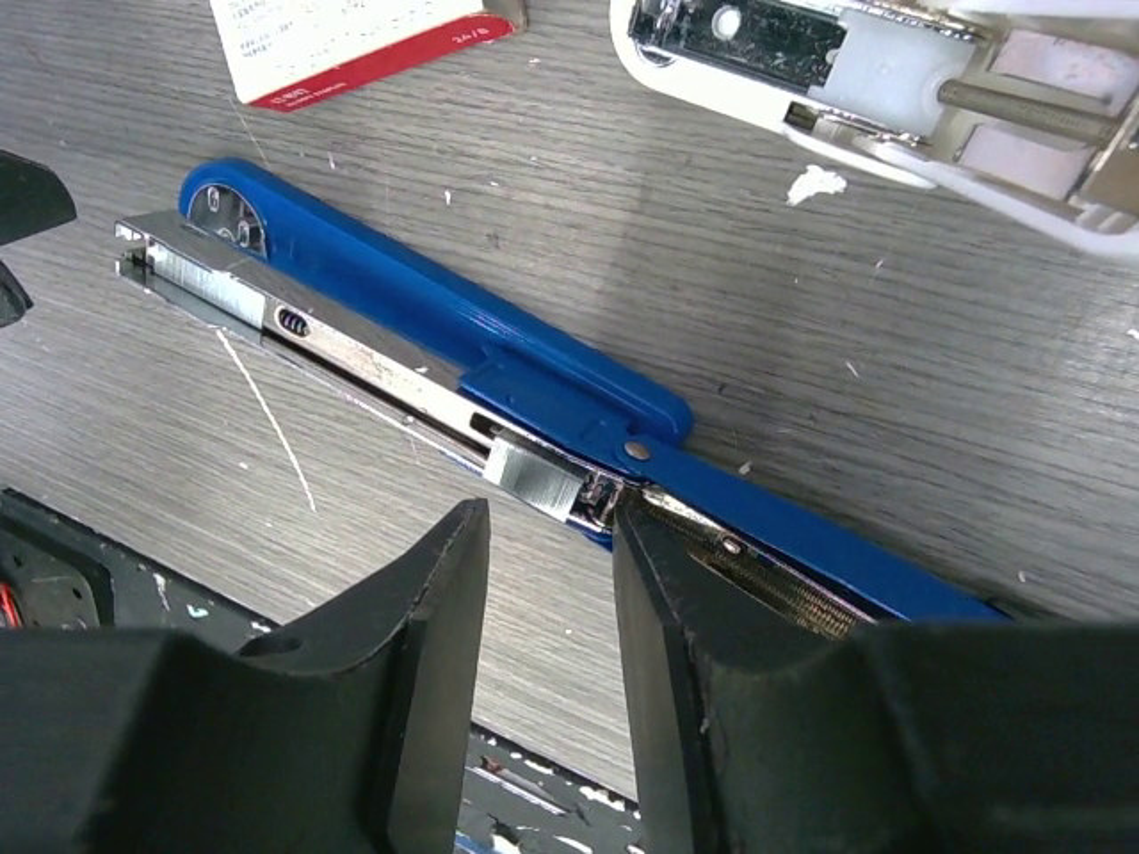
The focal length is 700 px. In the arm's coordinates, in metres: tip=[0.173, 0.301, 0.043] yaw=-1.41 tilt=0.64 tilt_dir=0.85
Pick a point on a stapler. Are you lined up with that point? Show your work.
Stapler: pixel (524, 404)
Where the gripper would land if lowered vertically: (551, 516)
Error right in the image ≈ -0.011 m
Error up in the image ≈ 0.022 m
Image right, in the arm's axes = (cos(yaw), sin(yaw)) = (cos(-1.41), sin(-1.41)) = (0.160, -0.987)
Image up, in the arm's axes = (-sin(yaw), cos(yaw)) = (0.987, 0.160)
Move = error right · image right + error up · image up = -0.011 · (0.160, -0.987) + 0.022 · (0.987, 0.160) = (0.020, 0.014) m
Target = tip + move = (0.173, 0.301) + (0.020, 0.014) = (0.193, 0.315) m
Length of the move = √(0.020² + 0.014²) = 0.024 m
Lined up (within 0.02 m)? 0.024 ≥ 0.02, so no
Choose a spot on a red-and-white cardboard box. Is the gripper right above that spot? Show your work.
Red-and-white cardboard box: pixel (294, 52)
Where the gripper would land if lowered vertically: (551, 516)
Error right in the image ≈ -0.065 m
Error up in the image ≈ 0.093 m
Image right, in the arm's axes = (cos(yaw), sin(yaw)) = (cos(-1.41), sin(-1.41)) = (0.160, -0.987)
Image up, in the arm's axes = (-sin(yaw), cos(yaw)) = (0.987, 0.160)
Move = error right · image right + error up · image up = -0.065 · (0.160, -0.987) + 0.093 · (0.987, 0.160) = (0.081, 0.079) m
Target = tip + move = (0.173, 0.301) + (0.081, 0.079) = (0.254, 0.380) m
Length of the move = √(0.081² + 0.079²) = 0.113 m
Lined up (within 0.02 m)? 0.113 ≥ 0.02, so no
